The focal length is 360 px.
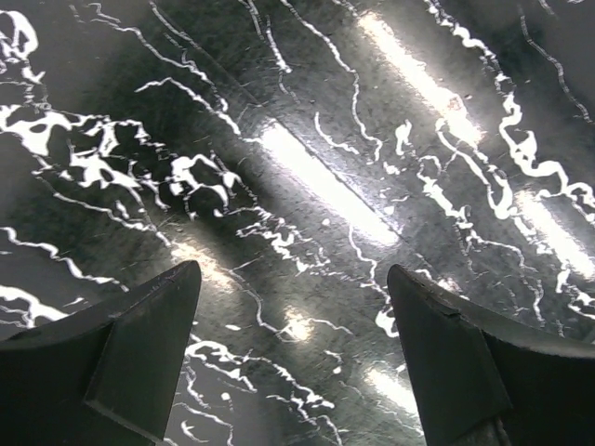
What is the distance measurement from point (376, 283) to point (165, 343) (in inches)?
7.85

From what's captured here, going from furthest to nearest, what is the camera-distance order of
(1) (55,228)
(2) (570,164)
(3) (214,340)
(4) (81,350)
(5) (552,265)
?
(5) (552,265) > (2) (570,164) > (3) (214,340) > (1) (55,228) > (4) (81,350)

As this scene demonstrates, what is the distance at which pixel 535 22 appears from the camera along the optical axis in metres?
0.257

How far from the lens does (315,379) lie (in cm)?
29.3

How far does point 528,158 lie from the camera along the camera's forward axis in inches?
11.21

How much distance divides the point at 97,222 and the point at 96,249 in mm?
18

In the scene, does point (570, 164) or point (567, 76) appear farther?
point (570, 164)

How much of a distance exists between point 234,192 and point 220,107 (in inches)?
2.15

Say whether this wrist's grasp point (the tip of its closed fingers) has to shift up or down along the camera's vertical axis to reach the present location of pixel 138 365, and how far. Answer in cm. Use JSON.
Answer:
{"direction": "down", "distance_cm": 1.7}

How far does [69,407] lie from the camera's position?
67mm

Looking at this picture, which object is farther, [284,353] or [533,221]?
[533,221]

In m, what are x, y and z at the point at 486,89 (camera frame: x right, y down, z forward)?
(0.137, -0.100, 0.262)

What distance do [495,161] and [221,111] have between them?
20.8 cm

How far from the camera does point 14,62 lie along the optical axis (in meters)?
0.196

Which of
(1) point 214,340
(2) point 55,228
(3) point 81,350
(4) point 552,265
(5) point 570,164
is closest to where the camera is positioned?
(3) point 81,350

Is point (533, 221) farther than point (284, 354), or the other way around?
point (533, 221)

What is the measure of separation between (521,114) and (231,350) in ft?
0.927

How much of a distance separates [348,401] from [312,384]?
3.9 cm

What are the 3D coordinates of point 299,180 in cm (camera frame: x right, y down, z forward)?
(0.1, -3.1, 24.8)

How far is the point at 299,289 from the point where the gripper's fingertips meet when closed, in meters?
0.123

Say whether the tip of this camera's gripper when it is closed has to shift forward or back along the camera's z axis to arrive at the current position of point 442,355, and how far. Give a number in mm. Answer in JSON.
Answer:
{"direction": "back", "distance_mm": 53}

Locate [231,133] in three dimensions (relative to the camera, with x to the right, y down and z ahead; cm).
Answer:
(-4.3, -5.9, 23.1)

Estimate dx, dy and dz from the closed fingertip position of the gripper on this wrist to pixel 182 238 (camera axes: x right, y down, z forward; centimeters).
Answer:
(-7.5, -1.1, 9.2)

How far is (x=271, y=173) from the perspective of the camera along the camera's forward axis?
0.243 meters

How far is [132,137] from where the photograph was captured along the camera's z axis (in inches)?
8.60

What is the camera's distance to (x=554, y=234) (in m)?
0.310

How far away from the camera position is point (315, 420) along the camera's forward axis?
0.997ft
